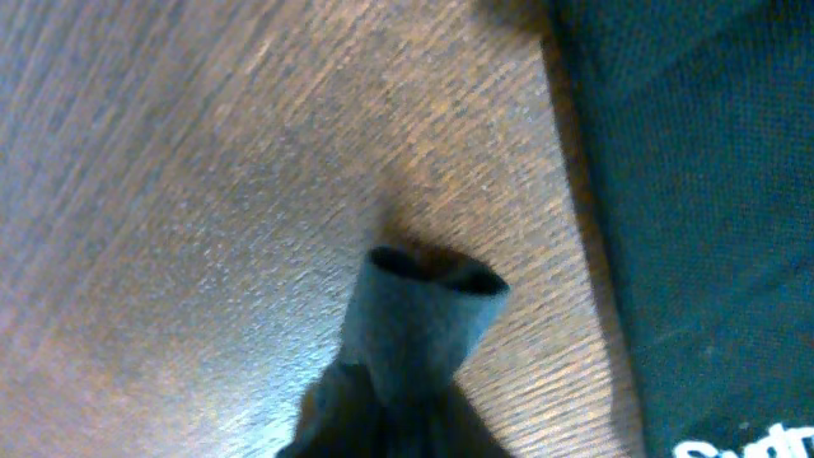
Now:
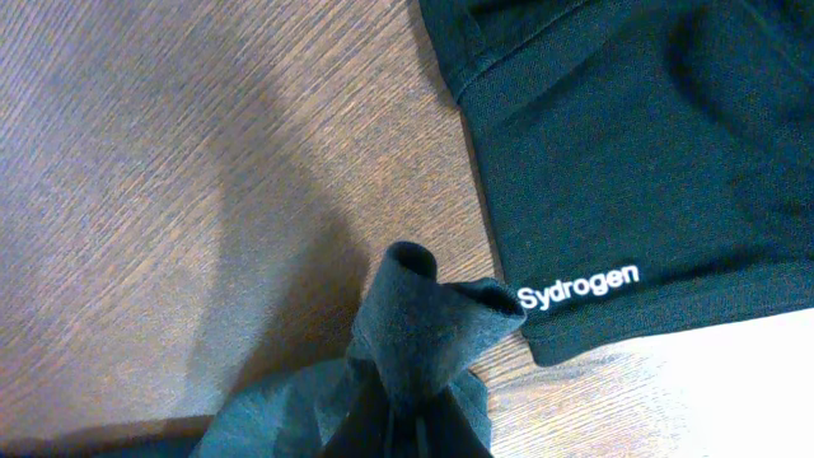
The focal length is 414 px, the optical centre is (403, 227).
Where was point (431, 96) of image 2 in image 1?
[462, 5]
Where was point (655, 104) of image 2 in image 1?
out of view
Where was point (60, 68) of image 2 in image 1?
out of view
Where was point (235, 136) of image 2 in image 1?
[48, 139]
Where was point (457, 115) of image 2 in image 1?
[533, 49]
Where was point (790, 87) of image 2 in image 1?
out of view
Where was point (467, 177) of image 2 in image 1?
[558, 204]
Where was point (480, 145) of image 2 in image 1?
[601, 126]
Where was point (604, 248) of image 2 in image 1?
out of view
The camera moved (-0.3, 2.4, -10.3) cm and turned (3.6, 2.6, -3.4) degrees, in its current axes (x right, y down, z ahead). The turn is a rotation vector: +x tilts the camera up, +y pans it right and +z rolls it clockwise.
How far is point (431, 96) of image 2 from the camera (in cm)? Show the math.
Match in image 1: (462, 5)
Lens distortion: small
Without the rotation = (462, 5) rotated by (-3.6, -2.6, 3.4) degrees = (453, 42)
Parallax in y = 42 - 96 = -54 px
Pixels from centre = 42 - 227 = -185 px
Depth = (focal length · move down - pixels from centre · move ahead) / parallax = (414 · 2.4 - (-185) · (-10.3)) / (-54) = (993.6 - 1905.5) / (-54) = -911.9 / (-54) = 16.9 cm
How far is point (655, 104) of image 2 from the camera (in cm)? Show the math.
Match in image 1: out of view, so can't triangulate
Estimated depth ≈ 15.3 cm
